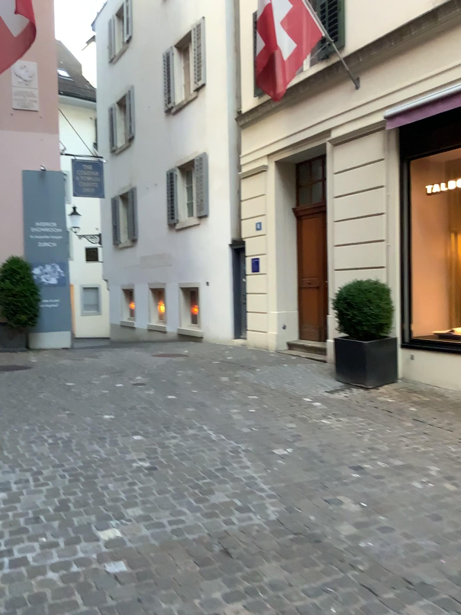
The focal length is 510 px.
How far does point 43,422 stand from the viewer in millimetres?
4613

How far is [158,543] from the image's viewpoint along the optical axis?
101 inches

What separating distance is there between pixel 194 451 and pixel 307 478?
921 mm

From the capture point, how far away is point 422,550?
8.63ft

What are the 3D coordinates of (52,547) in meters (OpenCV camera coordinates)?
(-0.85, 1.19, 2.47)

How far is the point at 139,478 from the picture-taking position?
339 cm

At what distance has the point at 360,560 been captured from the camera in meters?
2.50

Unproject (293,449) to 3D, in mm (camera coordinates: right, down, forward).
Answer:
(515, 1205, 4156)

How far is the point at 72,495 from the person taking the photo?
307cm

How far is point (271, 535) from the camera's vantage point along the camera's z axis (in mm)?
2703

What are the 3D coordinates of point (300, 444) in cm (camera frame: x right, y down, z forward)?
(59, 120, 429)

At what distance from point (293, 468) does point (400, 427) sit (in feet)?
5.58

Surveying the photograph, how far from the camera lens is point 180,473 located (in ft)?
11.6

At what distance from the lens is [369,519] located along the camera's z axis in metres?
2.95
